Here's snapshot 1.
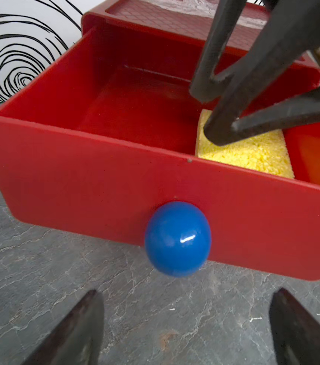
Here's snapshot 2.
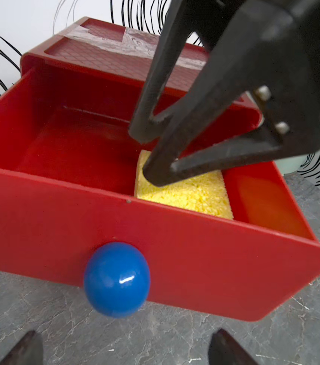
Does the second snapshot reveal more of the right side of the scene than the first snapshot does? Yes.
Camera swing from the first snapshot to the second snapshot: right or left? Right.
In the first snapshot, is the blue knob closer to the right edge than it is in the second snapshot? Yes.
